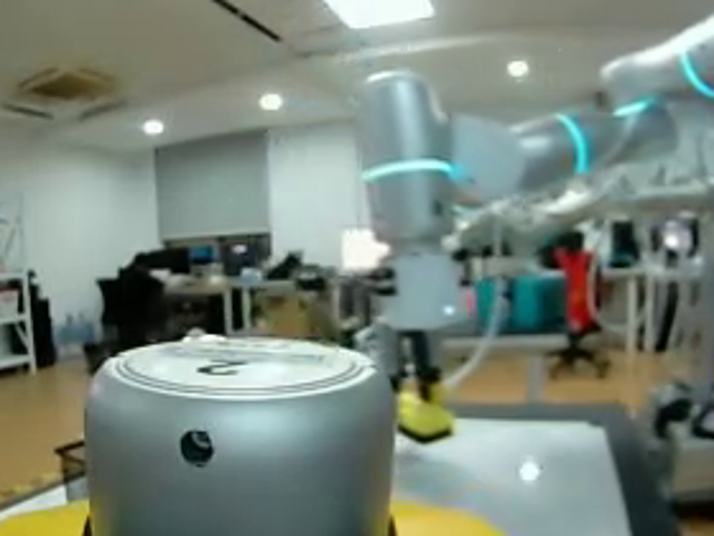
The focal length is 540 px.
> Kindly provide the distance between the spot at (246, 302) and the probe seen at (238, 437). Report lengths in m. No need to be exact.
5.7 m.
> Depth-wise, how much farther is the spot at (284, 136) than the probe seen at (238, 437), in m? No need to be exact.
5.5 m.
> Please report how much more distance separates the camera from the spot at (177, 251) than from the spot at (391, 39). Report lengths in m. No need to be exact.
1.9 m.
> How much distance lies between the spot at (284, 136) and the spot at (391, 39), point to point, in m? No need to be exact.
2.0 m.
